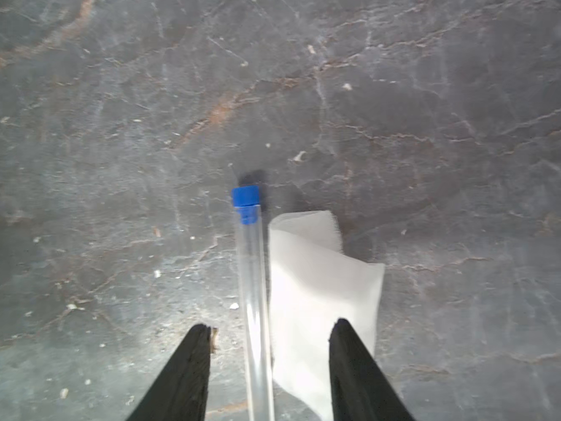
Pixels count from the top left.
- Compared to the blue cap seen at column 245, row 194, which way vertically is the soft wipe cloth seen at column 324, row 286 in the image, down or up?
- down
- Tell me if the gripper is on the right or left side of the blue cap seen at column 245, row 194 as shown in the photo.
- right
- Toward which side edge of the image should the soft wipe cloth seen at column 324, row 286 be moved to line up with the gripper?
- left
